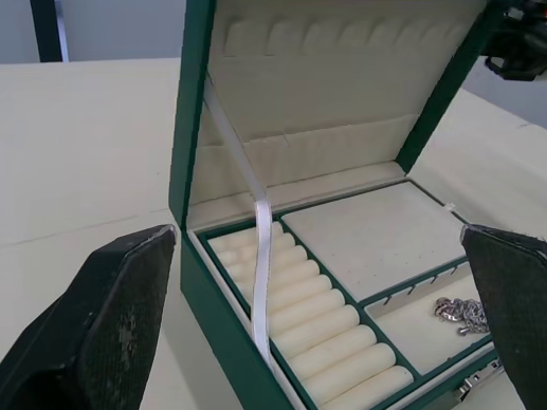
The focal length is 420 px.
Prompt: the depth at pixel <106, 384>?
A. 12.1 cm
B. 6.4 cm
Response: B

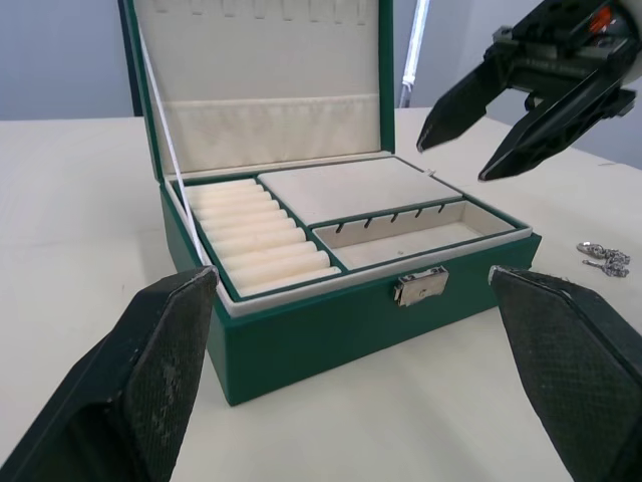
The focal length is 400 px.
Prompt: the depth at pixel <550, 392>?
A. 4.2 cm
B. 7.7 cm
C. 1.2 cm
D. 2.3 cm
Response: B

